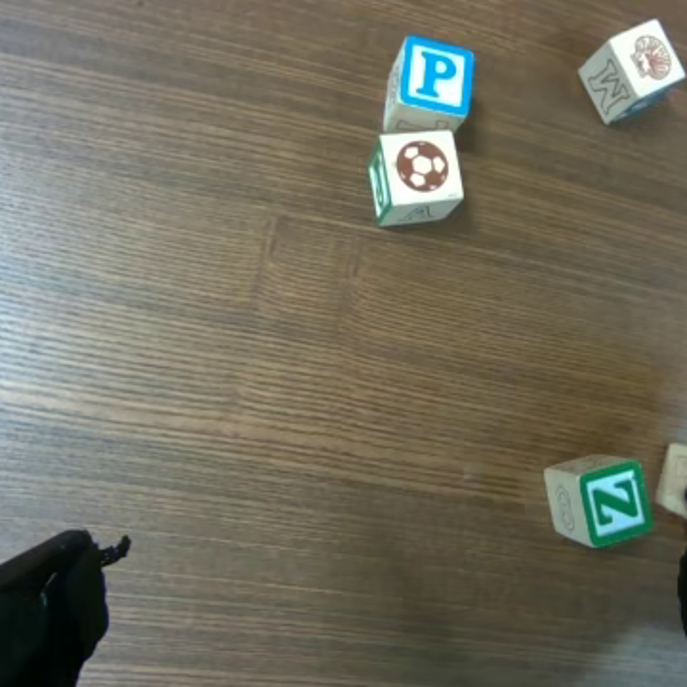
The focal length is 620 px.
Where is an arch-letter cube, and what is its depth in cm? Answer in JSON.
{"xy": [430, 86], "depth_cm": 25.1}
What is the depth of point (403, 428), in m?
0.265
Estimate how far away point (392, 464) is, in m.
0.262
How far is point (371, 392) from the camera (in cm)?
26.3
